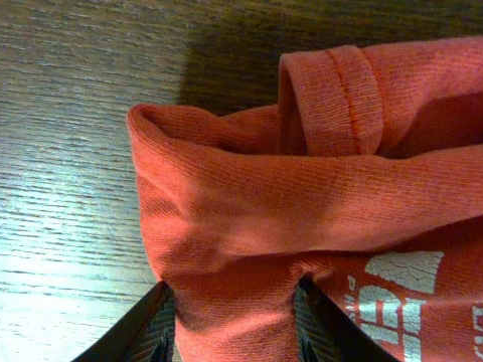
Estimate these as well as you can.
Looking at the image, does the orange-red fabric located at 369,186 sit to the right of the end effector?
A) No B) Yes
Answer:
B
